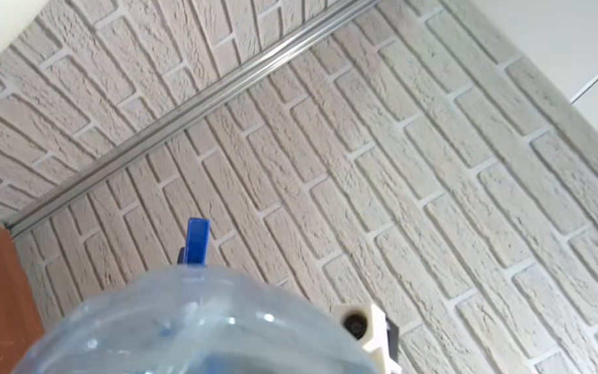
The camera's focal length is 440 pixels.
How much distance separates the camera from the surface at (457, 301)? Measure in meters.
0.748 meters
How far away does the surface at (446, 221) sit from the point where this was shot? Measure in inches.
30.8 inches
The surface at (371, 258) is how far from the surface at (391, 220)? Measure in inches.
2.7 inches
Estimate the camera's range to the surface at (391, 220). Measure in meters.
0.785 meters
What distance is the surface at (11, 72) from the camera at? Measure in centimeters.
52.9 centimeters
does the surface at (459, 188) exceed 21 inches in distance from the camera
yep
